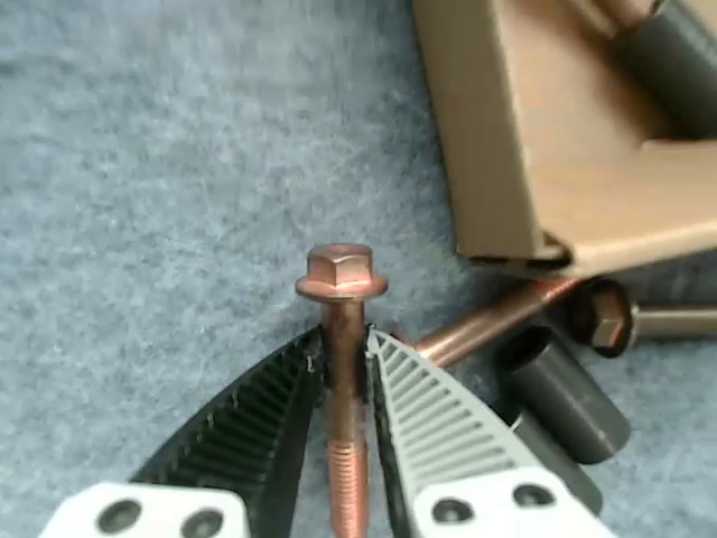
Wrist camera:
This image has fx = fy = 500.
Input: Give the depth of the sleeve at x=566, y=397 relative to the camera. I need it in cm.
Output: I'd say 12.8 centimeters.
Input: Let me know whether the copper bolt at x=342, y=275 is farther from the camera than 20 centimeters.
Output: no
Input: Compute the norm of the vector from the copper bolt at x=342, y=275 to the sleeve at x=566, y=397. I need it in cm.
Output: It's about 6.7 centimeters.
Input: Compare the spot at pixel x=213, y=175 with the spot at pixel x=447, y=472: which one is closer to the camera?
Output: It's the spot at pixel x=447, y=472.
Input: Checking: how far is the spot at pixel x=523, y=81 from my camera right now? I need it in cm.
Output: Maybe 13.8 centimeters.
